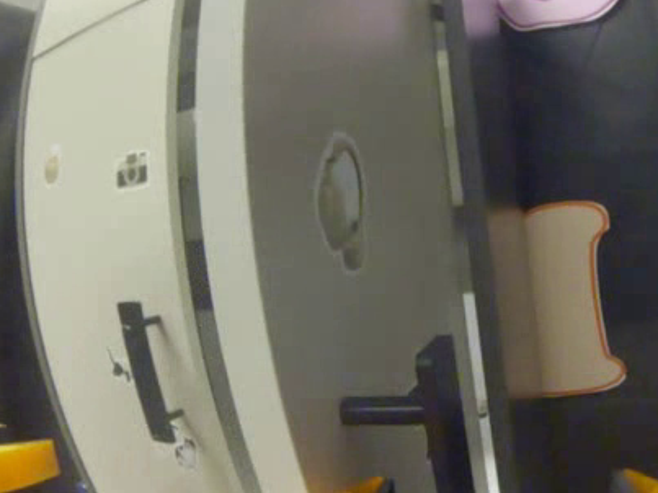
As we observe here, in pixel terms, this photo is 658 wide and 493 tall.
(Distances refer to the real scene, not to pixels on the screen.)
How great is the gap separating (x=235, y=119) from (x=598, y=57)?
512 mm

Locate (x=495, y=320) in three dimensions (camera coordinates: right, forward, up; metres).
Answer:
(0.094, 0.285, -0.049)

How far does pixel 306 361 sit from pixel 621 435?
55.7cm

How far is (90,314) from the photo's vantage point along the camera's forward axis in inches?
16.07

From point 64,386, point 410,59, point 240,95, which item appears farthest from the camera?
point 64,386

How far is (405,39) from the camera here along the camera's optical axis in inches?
9.47

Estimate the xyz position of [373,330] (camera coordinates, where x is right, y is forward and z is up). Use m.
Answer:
(0.014, 0.167, -0.031)

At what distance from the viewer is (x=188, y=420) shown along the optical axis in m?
0.380

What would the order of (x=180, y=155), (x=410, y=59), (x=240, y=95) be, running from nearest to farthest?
(x=240, y=95)
(x=410, y=59)
(x=180, y=155)

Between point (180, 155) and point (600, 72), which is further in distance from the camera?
point (600, 72)

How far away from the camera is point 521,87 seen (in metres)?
0.512

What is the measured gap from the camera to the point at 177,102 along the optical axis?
0.364 m

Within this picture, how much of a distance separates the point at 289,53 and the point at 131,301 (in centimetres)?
30.5

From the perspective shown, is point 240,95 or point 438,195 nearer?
point 240,95

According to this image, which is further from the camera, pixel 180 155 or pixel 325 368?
pixel 180 155

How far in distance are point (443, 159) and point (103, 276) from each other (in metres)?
0.282

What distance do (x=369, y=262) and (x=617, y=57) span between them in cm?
47.1

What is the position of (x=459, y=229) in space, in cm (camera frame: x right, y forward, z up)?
(7.5, 29.5, 1.1)

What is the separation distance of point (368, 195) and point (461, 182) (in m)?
0.128

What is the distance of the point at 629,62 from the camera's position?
459 mm

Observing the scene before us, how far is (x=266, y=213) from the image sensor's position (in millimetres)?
119

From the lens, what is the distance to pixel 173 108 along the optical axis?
0.364m

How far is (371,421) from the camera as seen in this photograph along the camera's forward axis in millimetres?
130
